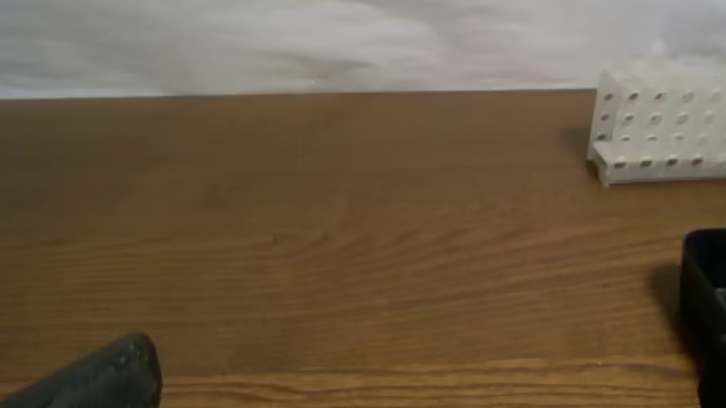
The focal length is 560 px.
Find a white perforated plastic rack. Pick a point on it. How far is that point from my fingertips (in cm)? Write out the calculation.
Where the fingertips would meet: pixel (427, 370), depth ~ 9.6 cm
White perforated plastic rack: pixel (702, 117), depth ~ 44.8 cm
Forward = object depth - fingertip depth = 44.8 - 9.6 = 35.2 cm
Right of the fingertips ~ 22.4 cm
Down from the fingertips ~ -7.4 cm
Distance = sqrt(forward**2 + right**2 + down**2) = sqrt(35.2**2 + 22.4**2 + (-7.4)**2) = 42.4 cm
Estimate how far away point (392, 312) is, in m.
0.34
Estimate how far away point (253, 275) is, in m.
0.37
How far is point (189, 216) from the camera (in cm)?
42.8
